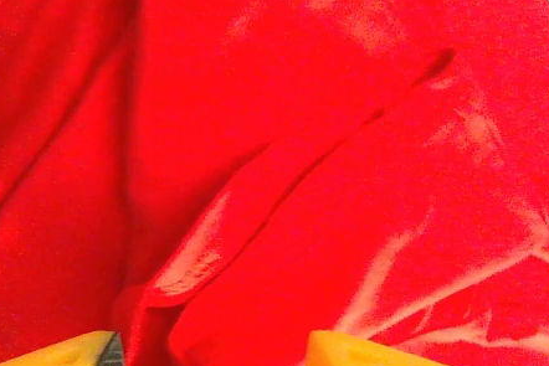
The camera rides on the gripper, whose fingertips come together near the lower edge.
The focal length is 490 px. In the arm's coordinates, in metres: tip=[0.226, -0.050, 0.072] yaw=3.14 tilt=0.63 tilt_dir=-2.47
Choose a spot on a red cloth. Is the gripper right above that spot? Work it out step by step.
Red cloth: pixel (214, 119)
Where the gripper would land: (130, 292)
Error right in the picture ≈ 0.029 m
Error up in the picture ≈ 0.047 m
Picture right, in the arm's axes = (cos(yaw), sin(yaw)) = (cos(3.14), sin(3.14)) = (-1.000, 0.002)
Picture up, in the arm's axes = (-sin(yaw), cos(yaw)) = (-0.002, -1.000)
Move = error right × picture right + error up × picture up = 0.029 × (-1.000, 0.002) + 0.047 × (-0.002, -1.000) = (-0.029, -0.047) m
Target = tip + move = (0.226, -0.050) + (-0.029, -0.047) = (0.197, -0.097) m
Distance to move = √((-0.029)² + (-0.047)²) = 0.055 m
Lined up (within 0.02 m)? 0.055 ≥ 0.02, so no
